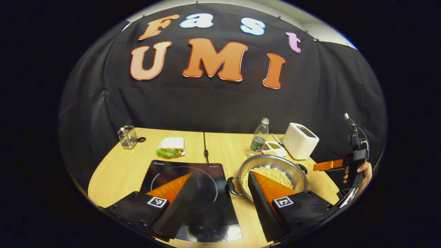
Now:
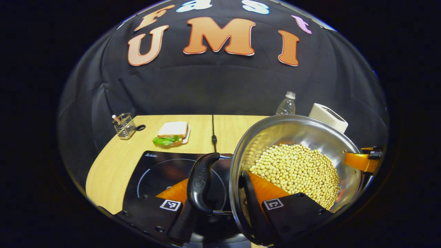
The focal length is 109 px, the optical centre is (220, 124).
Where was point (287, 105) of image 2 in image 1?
[262, 127]
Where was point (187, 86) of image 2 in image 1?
[183, 105]
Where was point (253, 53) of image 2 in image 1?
[241, 79]
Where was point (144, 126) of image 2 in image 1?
[144, 139]
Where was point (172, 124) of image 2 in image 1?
[171, 139]
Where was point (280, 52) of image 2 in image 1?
[265, 77]
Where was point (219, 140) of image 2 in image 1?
[210, 153]
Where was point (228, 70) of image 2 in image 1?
[219, 94]
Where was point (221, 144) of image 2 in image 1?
[211, 156]
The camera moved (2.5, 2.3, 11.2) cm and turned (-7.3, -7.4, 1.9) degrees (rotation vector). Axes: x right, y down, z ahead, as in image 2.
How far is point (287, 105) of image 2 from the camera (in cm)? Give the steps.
Same point in image 1: (262, 127)
Lens distortion: too large to triangulate
Depth by eye: about 29.1 cm
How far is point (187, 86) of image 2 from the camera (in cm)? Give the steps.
Same point in image 1: (183, 105)
Lens distortion: too large to triangulate
Depth by eye: about 54.8 cm
